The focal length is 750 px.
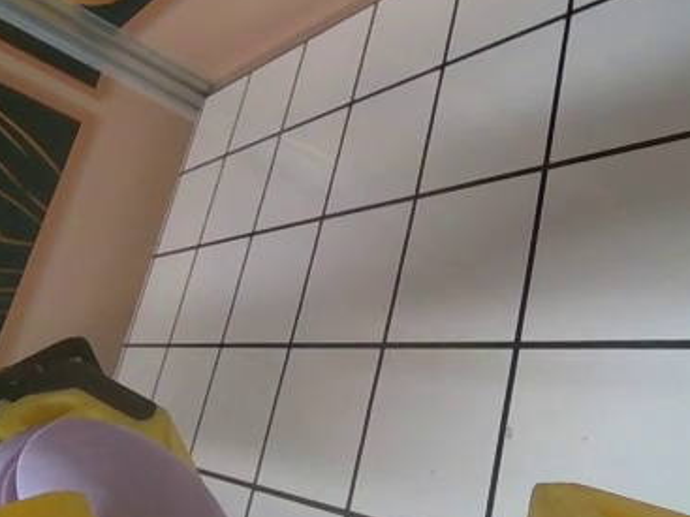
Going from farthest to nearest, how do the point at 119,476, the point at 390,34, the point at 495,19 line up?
the point at 390,34 > the point at 495,19 > the point at 119,476

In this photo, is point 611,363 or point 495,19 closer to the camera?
point 611,363

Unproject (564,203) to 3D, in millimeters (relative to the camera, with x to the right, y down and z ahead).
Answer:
(113, -28, 391)

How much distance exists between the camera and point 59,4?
796 mm

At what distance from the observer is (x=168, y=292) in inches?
28.96

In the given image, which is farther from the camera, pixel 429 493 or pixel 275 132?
pixel 275 132

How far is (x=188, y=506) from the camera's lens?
0.101 m

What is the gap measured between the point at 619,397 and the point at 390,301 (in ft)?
0.560

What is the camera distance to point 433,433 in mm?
401

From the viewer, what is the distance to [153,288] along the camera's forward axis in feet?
2.526

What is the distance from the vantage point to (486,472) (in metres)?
0.365

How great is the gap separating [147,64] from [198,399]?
0.444 m

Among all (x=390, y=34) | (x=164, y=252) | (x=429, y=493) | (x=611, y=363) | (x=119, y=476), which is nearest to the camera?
(x=119, y=476)

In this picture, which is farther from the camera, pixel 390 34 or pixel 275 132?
pixel 275 132

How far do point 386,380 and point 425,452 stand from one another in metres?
0.057

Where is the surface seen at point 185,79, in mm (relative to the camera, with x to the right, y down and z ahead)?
(-194, -217, 888)

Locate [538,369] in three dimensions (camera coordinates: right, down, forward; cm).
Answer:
(9.3, 5.3, 36.5)

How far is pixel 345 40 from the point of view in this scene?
25.27 inches

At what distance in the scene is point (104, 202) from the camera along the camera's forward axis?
83.8 cm

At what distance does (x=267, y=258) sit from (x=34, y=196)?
339 mm

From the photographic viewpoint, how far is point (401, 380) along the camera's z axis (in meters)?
0.433

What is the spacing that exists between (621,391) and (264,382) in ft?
0.926

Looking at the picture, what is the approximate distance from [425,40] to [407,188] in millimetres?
124
